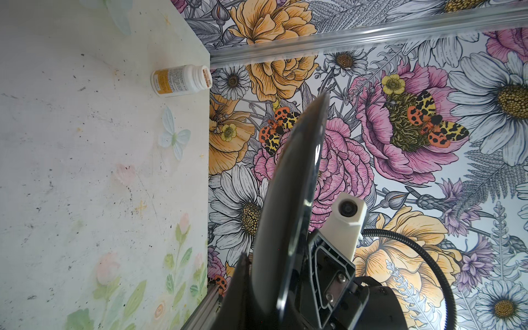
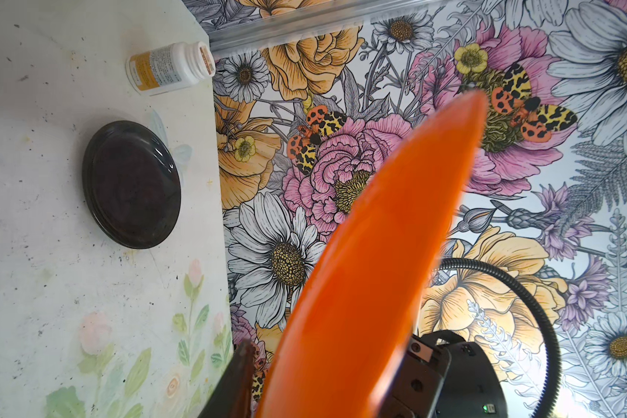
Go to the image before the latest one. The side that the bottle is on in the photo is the left.
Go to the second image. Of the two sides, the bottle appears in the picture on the left.
